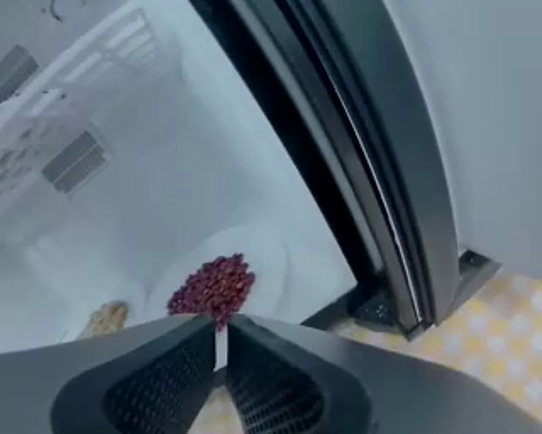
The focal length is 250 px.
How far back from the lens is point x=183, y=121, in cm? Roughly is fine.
29 centimetres
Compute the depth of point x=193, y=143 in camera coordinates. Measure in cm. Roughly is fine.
30 centimetres
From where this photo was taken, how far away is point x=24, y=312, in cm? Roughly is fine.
24 centimetres
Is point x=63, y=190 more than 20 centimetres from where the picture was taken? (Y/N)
Y
